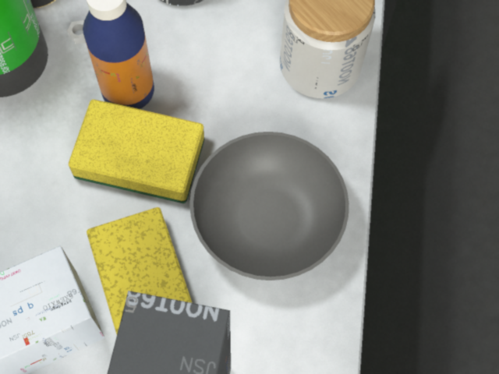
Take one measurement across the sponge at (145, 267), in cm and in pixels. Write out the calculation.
Actual span ≈ 6.6 cm
Edge pixels: (101, 282), (176, 257)
Span in pixels = √((176 - 101)² + (282 - 257)²) = 79 px
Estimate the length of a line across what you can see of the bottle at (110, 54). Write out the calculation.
Actual span ≈ 4.9 cm
Edge pixels: (91, 58), (147, 48)
Span in pixels = √((147 - 91)² + (58 - 48)²) = 57 px
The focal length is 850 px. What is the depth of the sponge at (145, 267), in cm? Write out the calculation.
Depth = focal length × actual span / span in pixels = 850 × 6.6 / 79 = 71.0 cm
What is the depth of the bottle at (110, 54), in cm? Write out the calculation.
Depth = focal length × actual span / span in pixels = 850 × 4.9 / 57 = 73.1 cm
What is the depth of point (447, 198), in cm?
77.9
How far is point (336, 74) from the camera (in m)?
0.753
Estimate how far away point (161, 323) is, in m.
0.514
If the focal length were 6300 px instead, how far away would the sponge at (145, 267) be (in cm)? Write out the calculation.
Depth = focal length × actual span / span in pixels = 6300 × 6.6 / 79 = 526.3 cm
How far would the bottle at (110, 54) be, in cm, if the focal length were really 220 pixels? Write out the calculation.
Depth = focal length × actual span / span in pixels = 220 × 4.9 / 57 = 18.9 cm
